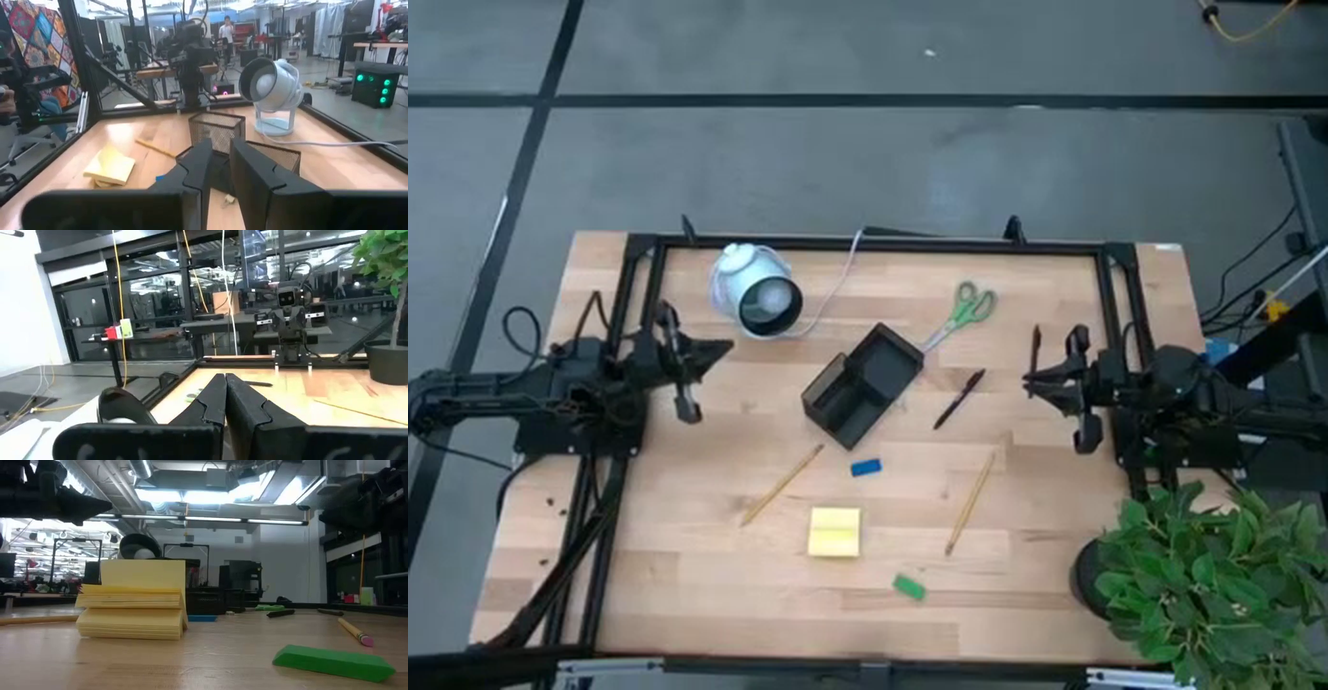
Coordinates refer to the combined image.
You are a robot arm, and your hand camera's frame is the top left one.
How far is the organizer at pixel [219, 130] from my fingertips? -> approximately 0.286 meters
